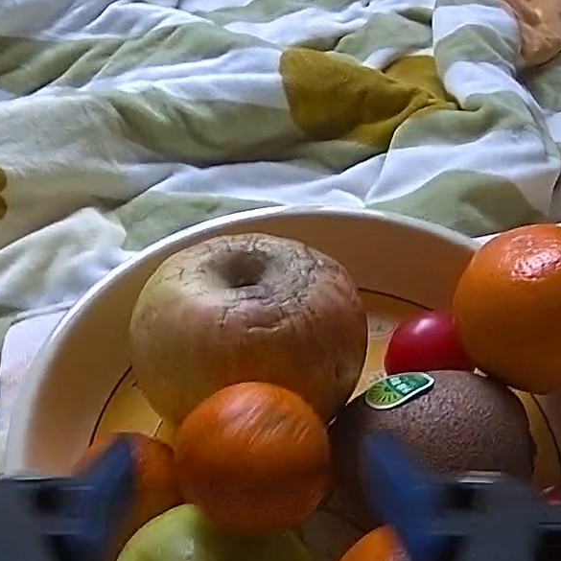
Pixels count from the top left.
**Imagine a barrier running down the right edge of the frame. Which would be nearer to it sideways, the small orange at pixel 252,457 or the kiwi at pixel 447,421?**
the kiwi

**If a robot told to pick up whichever of the small red fruit at pixel 426,340 or the small orange at pixel 252,457 is on the left grabbed the wrong one, which did it grab?**
the small red fruit

**Would the kiwi at pixel 447,421 be on the right or left hand side of a person facing the camera head-on?**
left

